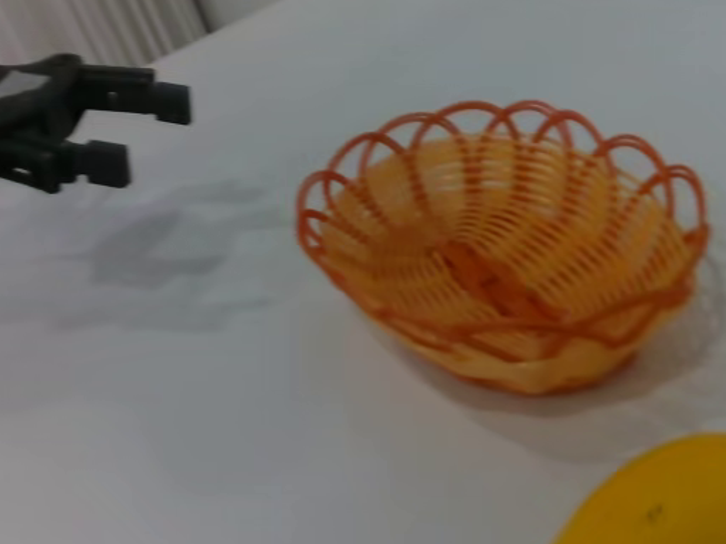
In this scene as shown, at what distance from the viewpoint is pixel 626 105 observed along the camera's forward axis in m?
0.453

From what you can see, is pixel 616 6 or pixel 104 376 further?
pixel 616 6

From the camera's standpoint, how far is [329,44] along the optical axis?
0.670 metres

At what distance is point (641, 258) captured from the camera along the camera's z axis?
0.322m

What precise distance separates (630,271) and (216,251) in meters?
0.224

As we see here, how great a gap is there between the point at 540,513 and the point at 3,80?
29.2 centimetres

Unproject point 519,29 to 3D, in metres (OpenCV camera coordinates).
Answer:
(0.105, -0.163, 0.580)

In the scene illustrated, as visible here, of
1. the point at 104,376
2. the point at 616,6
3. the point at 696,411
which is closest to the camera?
the point at 696,411

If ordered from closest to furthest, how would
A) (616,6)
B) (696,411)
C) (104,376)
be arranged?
1. (696,411)
2. (104,376)
3. (616,6)

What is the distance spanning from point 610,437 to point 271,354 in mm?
149

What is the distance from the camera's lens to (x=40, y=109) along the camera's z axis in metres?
0.367

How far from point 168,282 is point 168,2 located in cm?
165.5

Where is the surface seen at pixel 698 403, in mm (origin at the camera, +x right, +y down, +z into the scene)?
(110, 43, 286)

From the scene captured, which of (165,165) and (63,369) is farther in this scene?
(165,165)

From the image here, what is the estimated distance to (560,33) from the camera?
1.820 ft

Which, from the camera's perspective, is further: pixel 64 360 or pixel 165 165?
pixel 165 165

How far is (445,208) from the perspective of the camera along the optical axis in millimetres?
387

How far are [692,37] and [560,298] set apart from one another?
0.241 metres

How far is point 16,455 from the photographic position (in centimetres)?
36.9

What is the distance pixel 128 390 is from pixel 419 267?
0.140m

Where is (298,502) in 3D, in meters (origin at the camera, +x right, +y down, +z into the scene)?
(-0.023, 0.080, 0.300)

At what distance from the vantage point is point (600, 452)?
28.1 cm

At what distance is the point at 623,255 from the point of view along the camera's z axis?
329mm
